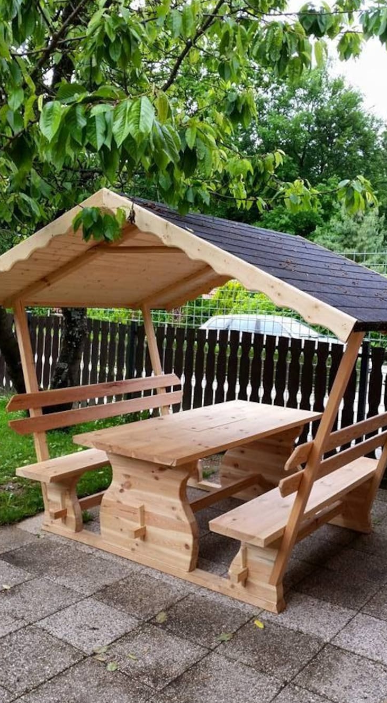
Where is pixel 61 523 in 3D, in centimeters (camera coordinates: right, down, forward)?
(-99, 129, 434)

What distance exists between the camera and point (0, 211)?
4361mm

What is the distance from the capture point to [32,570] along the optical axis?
3.72 meters

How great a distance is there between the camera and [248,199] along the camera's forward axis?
5159 millimetres

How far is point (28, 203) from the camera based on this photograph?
4.33 metres

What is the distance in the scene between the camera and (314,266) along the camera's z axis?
4.00 m

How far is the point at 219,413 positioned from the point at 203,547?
1.37 metres

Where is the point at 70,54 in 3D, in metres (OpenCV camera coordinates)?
(-1.07, -2.57, 4.89)

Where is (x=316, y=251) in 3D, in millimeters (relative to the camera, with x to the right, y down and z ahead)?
(1078, -877, 4995)

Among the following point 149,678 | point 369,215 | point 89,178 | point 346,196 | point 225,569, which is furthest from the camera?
point 369,215

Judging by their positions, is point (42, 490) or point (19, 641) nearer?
point (19, 641)

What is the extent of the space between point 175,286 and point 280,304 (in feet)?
9.48

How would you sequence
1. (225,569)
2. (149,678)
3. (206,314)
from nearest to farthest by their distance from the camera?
(149,678) < (225,569) < (206,314)

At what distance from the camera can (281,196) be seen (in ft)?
17.3

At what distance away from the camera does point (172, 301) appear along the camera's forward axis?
242 inches

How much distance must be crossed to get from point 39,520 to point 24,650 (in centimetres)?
175

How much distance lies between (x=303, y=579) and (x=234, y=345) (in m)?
3.65

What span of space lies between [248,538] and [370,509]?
1.72 metres

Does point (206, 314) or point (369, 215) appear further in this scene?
point (369, 215)

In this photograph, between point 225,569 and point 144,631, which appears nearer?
point 144,631

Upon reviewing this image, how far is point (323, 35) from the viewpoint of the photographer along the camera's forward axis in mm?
4108

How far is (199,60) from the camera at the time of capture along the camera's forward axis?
6.26 meters

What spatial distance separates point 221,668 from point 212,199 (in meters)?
3.98
